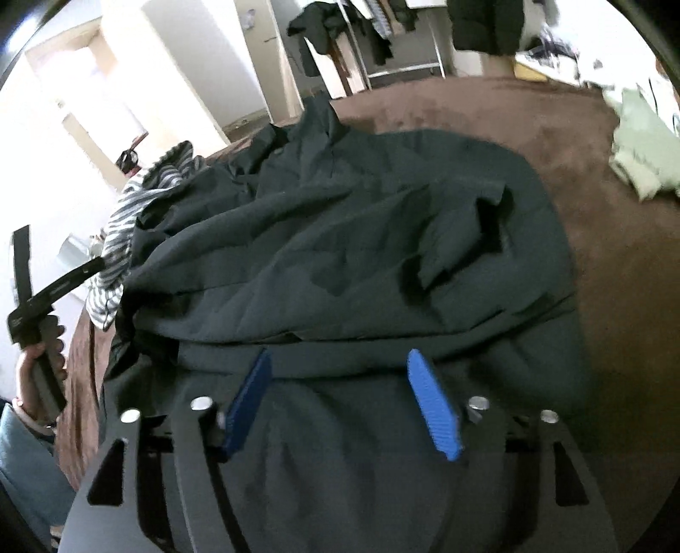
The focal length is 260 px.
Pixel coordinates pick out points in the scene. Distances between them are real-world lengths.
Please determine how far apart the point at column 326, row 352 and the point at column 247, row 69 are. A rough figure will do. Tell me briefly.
Just about 2381 mm.
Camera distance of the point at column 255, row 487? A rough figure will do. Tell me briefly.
140 mm, roughly.
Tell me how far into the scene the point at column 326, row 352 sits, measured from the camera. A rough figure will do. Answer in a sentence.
It's about 180 mm away.
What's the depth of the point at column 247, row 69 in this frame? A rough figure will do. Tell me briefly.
Around 1529 mm.
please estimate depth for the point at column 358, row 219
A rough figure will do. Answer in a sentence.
The depth is 195 mm.
